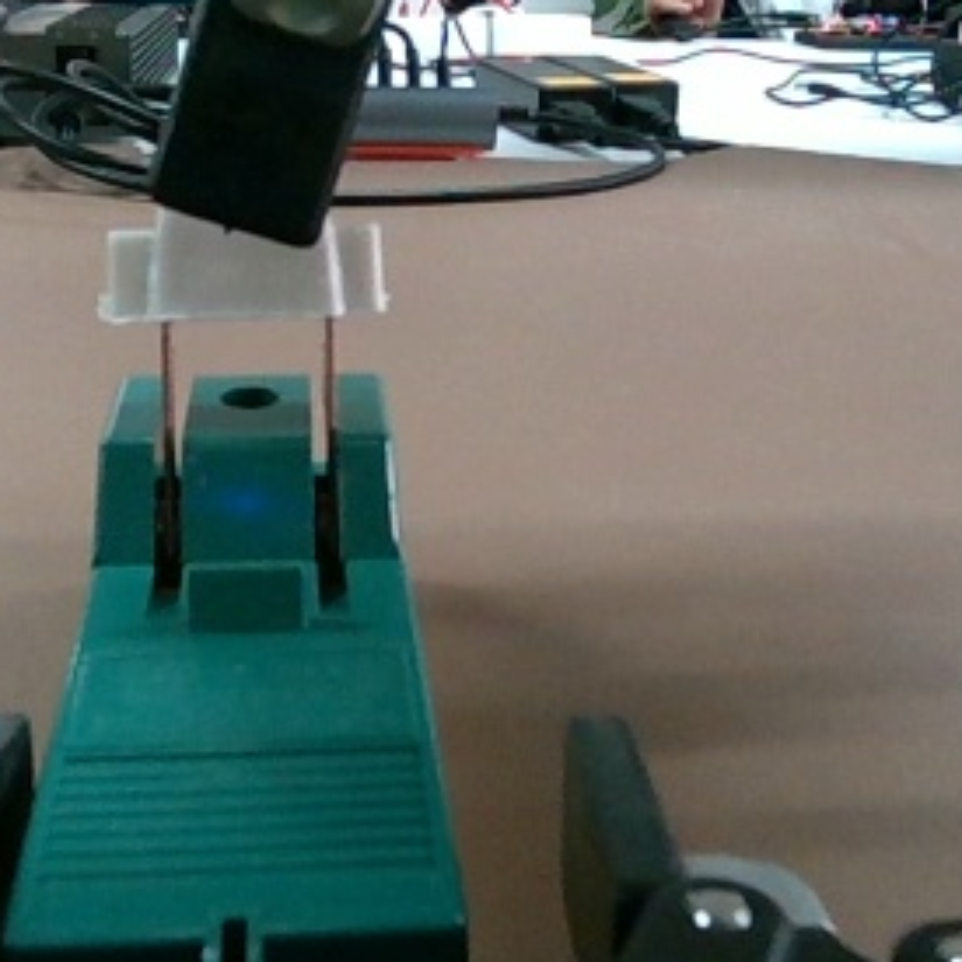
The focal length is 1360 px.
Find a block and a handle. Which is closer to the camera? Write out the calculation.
Block: pixel (232, 774), depth ~ 14.3 cm
Handle: pixel (243, 274), depth ~ 17.5 cm
Compare the depths: 14.3 < 17.5
Closer to the camera: block
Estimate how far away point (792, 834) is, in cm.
18.4
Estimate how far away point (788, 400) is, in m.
0.345
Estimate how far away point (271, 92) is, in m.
0.153
